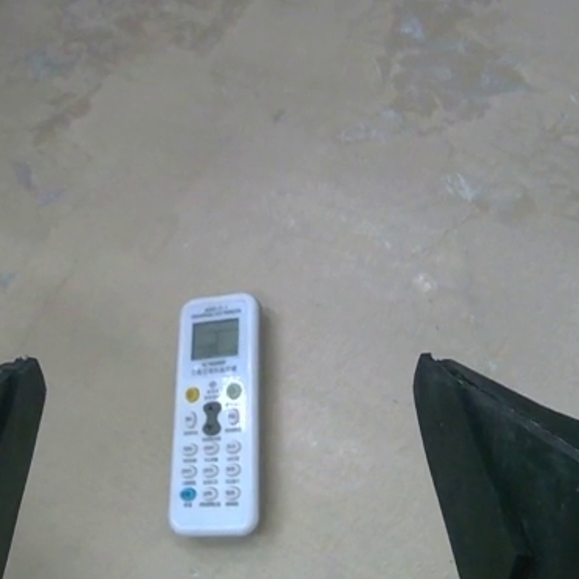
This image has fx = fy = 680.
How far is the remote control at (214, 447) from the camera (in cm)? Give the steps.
Real size ≈ 13.0 cm
Edges: (214, 297), (214, 536)
Size in the image = 536 - 297 = 239 px
Depth = focal length × real size / size in the image = 680 × 13.0 / 239 = 37.0 cm
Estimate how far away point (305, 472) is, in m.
0.360
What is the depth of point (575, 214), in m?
0.367
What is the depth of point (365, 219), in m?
0.414
